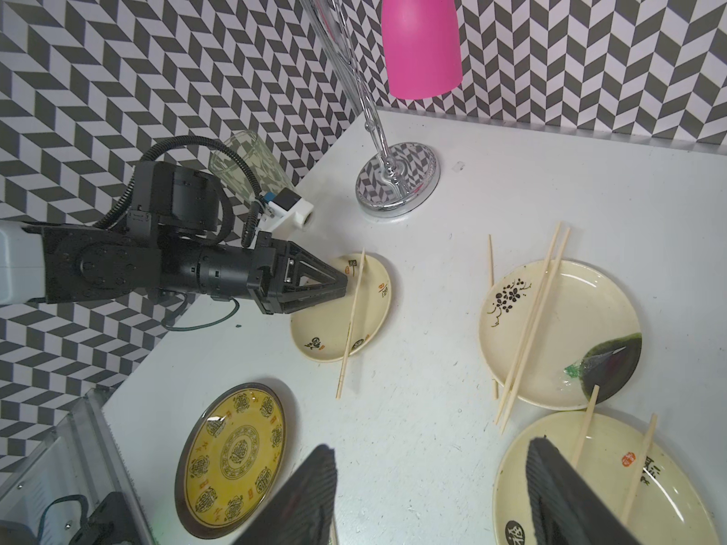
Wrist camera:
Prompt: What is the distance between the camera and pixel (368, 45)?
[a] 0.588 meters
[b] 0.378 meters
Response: [a] 0.588 meters

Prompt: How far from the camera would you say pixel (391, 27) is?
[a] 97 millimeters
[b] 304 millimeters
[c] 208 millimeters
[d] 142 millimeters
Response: [b] 304 millimeters

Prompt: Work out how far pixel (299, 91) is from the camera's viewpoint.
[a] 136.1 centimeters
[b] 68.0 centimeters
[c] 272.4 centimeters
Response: [b] 68.0 centimeters

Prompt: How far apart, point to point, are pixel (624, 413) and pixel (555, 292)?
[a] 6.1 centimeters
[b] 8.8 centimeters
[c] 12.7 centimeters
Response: [c] 12.7 centimeters

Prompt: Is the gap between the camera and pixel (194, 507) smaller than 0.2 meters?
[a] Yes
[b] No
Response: [b] No

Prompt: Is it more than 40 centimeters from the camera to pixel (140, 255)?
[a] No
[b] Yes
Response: [a] No

